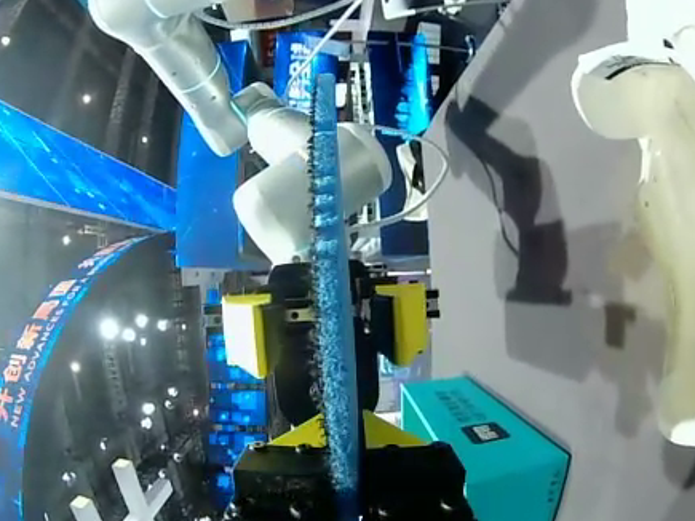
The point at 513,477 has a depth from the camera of 0.27 m.
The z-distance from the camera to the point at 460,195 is 0.65 m.
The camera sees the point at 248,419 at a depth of 6.22 m.
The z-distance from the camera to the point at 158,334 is 5.44 m.
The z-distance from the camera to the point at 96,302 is 4.09 m.
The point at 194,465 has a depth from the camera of 5.61 m.
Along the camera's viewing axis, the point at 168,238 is 5.83 m out.
